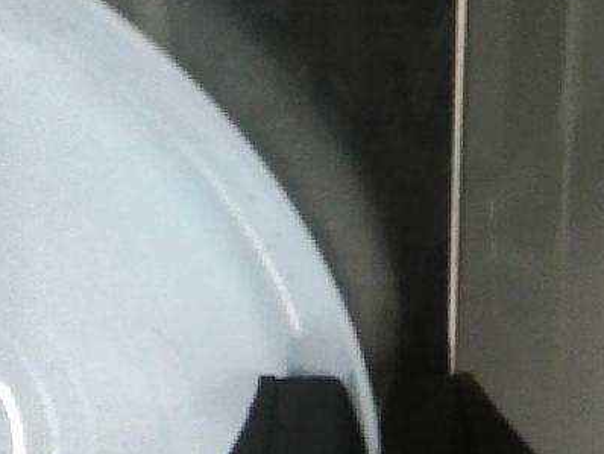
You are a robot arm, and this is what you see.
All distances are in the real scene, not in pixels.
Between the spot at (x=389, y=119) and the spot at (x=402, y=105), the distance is 0.1 inches.
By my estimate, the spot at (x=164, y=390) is 4.9 inches from the camera.
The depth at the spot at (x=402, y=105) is 4.4 inches.
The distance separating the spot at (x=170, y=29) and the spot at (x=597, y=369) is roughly 33.6 inches.
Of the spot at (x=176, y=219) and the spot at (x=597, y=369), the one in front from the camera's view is the spot at (x=176, y=219).
